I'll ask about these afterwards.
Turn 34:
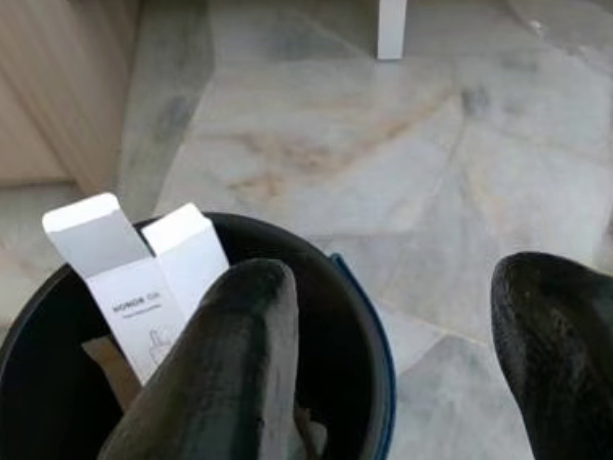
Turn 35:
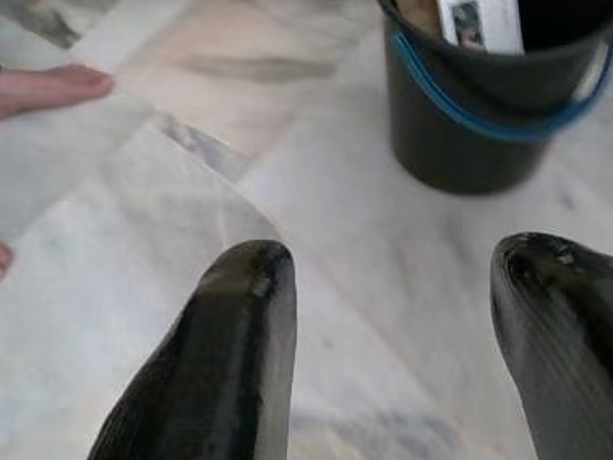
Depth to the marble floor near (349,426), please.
29.2 inches.

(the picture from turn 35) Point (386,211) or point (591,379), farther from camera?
Point (386,211).

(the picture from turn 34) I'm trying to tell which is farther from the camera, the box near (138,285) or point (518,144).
Point (518,144).

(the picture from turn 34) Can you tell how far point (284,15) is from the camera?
41.1 inches.

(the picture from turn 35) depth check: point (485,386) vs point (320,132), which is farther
Point (320,132).

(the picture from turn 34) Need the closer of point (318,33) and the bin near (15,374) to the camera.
The bin near (15,374).

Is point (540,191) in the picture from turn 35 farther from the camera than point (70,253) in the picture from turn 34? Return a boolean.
True

